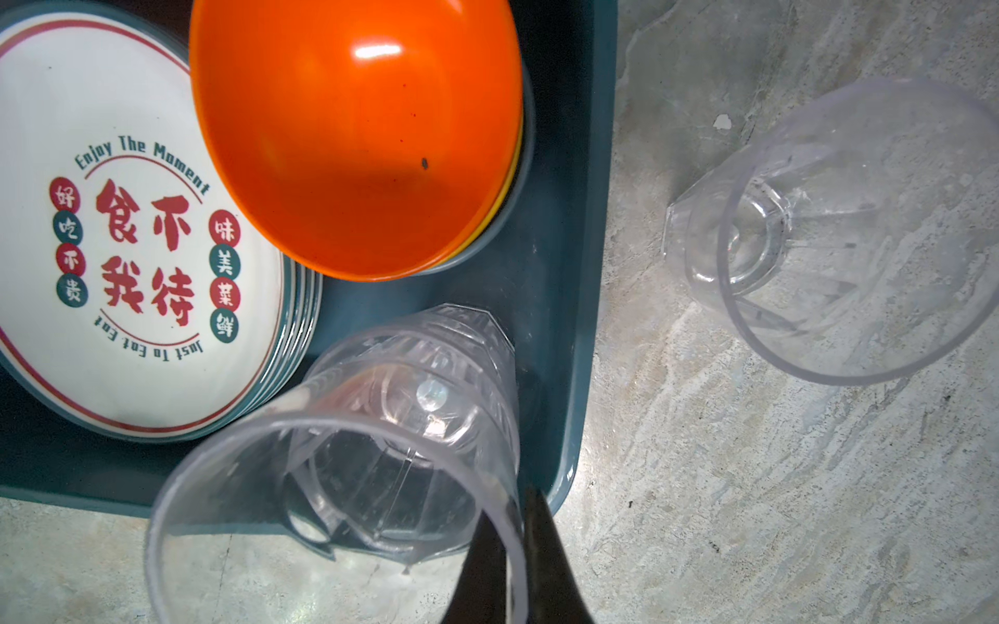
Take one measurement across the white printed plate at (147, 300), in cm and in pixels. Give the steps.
True span ~ 18.8 cm
Opposite edges: (149, 34), (149, 440)
Apparent span = 440 - 34 = 406 px
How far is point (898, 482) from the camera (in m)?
0.206
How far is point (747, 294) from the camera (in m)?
0.194
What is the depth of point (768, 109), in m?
0.178
